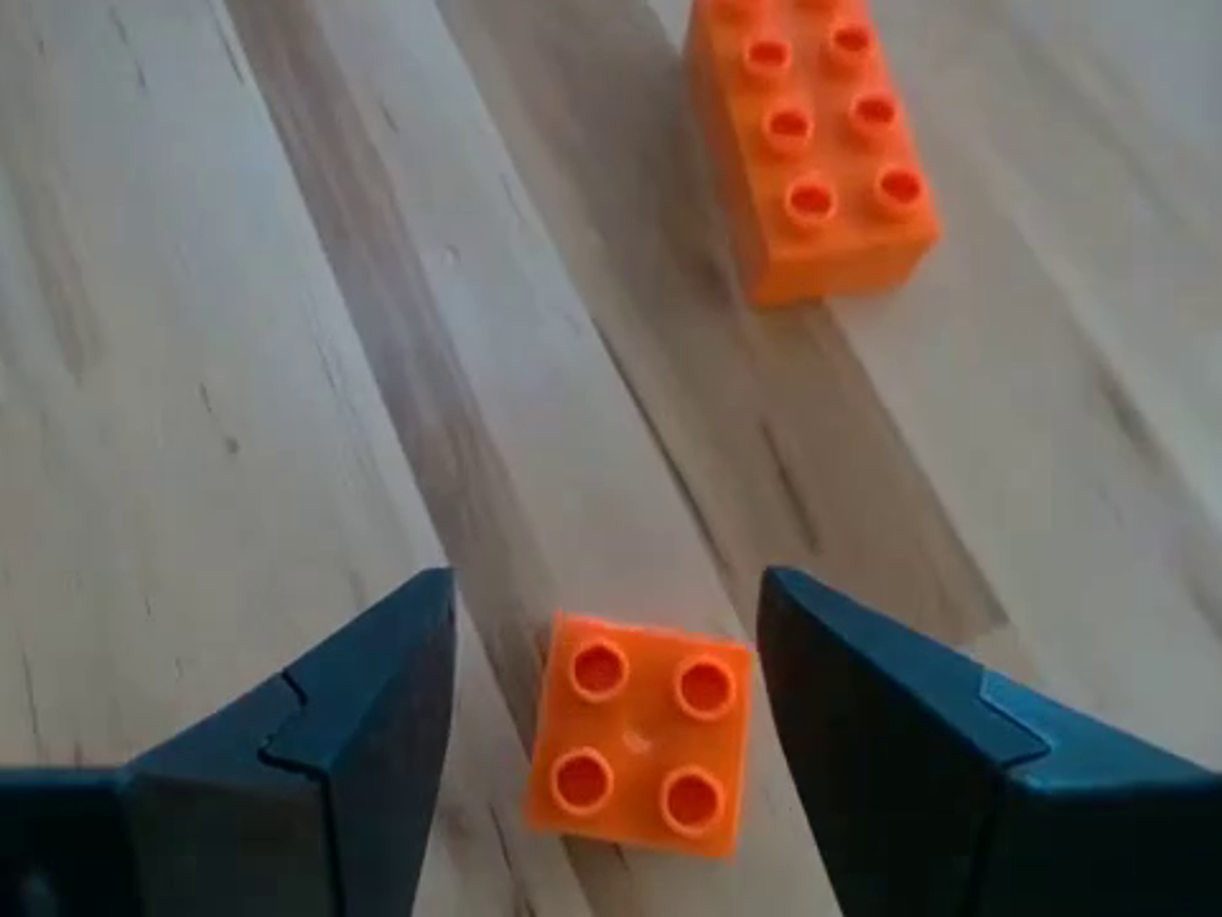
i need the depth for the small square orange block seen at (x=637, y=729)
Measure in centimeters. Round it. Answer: 12 cm
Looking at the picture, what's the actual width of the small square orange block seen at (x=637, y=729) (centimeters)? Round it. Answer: 3 cm
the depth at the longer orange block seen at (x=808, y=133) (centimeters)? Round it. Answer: 15 cm
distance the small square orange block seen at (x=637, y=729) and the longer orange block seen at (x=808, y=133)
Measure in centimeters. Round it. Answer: 11 cm
